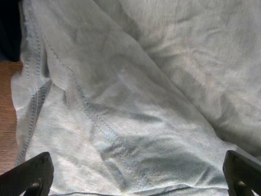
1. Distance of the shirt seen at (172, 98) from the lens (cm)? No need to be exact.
13 cm
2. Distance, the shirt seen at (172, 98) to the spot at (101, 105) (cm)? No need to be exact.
5 cm
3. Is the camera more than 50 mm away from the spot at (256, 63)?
yes
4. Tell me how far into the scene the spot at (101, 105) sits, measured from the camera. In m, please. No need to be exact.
0.13 m
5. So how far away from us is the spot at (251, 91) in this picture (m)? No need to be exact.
0.13 m
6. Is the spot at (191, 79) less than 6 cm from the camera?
no
